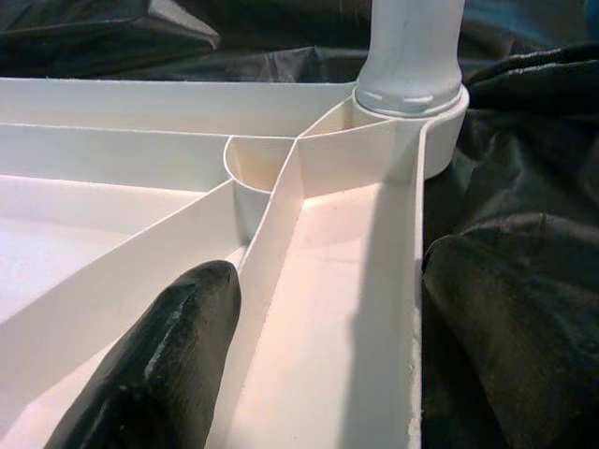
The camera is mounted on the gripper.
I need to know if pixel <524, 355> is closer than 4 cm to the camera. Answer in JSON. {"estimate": false}
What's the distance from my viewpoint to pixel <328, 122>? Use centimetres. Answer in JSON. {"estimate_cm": 19.1}
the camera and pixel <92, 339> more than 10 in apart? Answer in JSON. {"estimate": false}
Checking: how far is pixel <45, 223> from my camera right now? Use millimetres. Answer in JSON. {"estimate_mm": 203}
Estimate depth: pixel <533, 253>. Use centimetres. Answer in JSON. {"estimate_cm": 14.6}
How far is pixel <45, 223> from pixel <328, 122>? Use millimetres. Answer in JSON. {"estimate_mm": 160}
